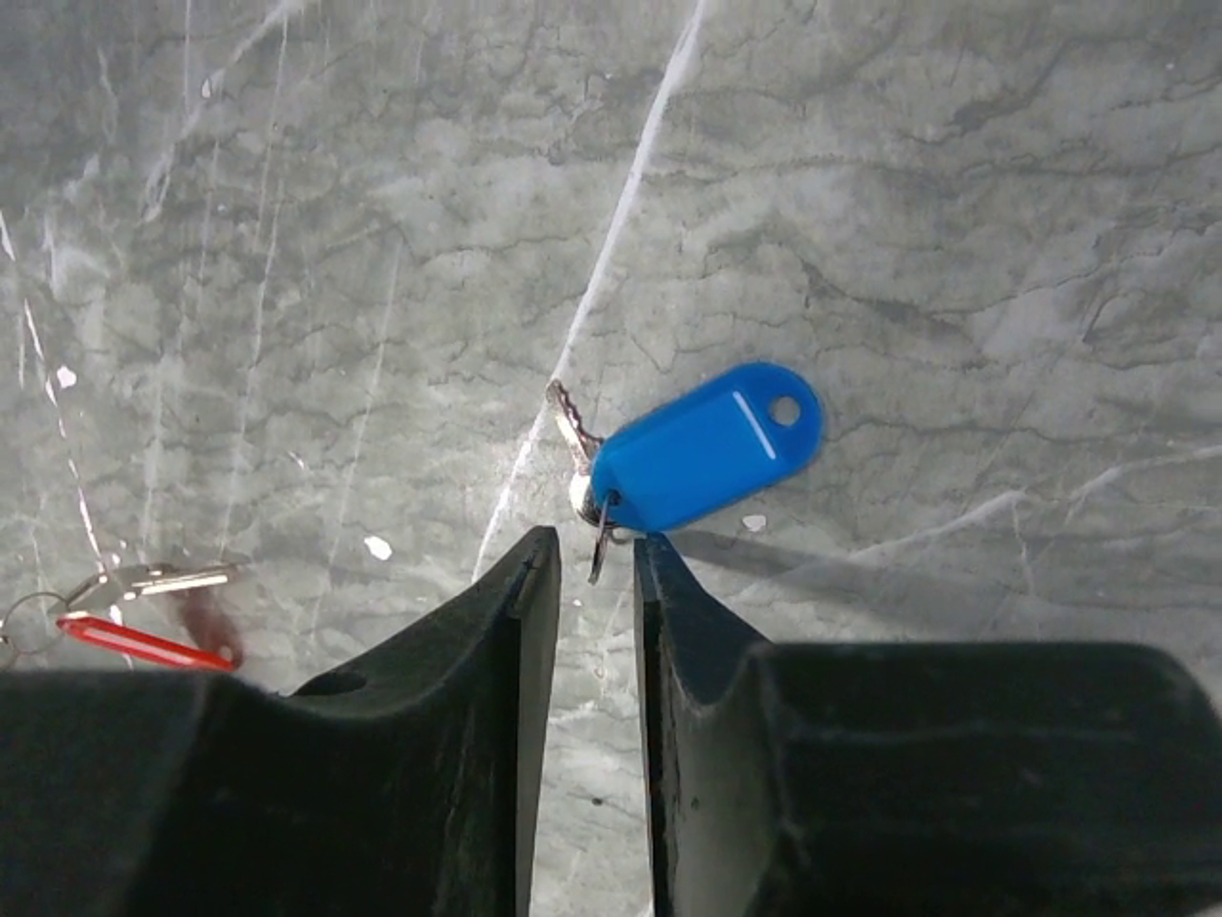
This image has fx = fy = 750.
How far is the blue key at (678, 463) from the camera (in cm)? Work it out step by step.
Actual size ≈ 4.6 cm
Edges: (598, 504), (814, 395)
Apparent size = √((814 − 598)² + (504 − 395)²) = 242 px
Depth = focal length × actual size ÷ apparent size = 750 × 4.6 ÷ 242 = 14.3 cm
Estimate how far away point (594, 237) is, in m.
0.14
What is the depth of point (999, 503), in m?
0.13
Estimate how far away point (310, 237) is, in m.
0.16
